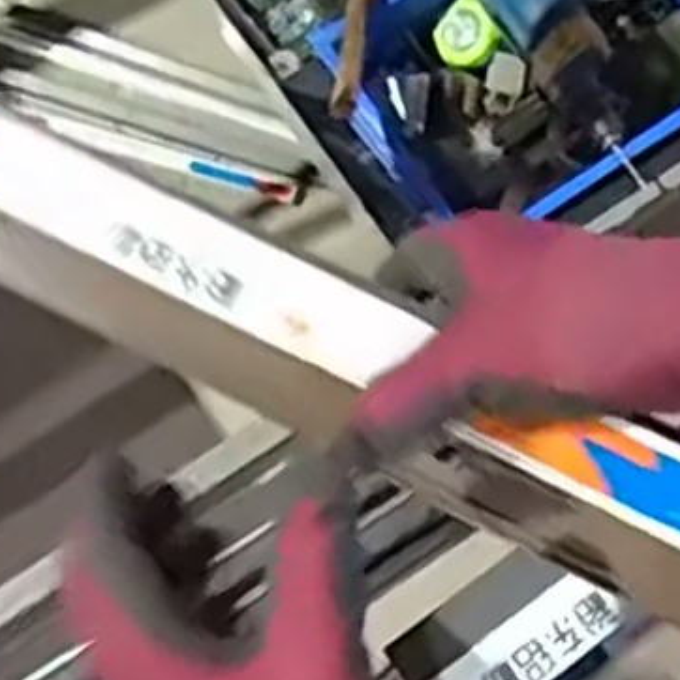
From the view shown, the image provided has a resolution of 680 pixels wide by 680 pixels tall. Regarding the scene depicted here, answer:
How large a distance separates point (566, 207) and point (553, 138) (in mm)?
82

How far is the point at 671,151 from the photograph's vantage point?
1.073 metres

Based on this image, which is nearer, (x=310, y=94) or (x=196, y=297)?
(x=196, y=297)

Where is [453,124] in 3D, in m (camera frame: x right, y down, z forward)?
(0.105, -0.199, 1.098)

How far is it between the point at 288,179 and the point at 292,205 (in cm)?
3.7

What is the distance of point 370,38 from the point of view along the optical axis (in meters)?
1.103

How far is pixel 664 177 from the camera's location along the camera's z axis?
1.079m

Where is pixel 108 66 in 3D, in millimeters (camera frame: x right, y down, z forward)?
(-339, -404, 1803)

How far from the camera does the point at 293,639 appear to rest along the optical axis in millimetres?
365

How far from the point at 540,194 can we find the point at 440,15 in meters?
0.209

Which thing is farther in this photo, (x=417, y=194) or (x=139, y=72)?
(x=139, y=72)

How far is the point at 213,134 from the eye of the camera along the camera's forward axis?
173.1 cm

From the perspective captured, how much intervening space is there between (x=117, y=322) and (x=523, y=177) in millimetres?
622

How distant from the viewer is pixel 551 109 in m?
1.065

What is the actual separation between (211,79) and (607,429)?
1.434 meters

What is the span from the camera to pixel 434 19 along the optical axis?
3.652ft

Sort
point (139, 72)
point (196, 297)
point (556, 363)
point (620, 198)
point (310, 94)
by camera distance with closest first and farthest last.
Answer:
1. point (556, 363)
2. point (196, 297)
3. point (620, 198)
4. point (310, 94)
5. point (139, 72)

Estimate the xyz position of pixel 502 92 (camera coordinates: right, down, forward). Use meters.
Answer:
(0.148, -0.227, 1.084)

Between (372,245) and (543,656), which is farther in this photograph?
(372,245)

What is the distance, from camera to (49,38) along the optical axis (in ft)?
6.005

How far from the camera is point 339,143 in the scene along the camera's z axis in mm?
1115

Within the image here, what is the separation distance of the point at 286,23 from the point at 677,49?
398 millimetres

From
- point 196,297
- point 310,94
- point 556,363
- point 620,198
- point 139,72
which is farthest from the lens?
point 139,72
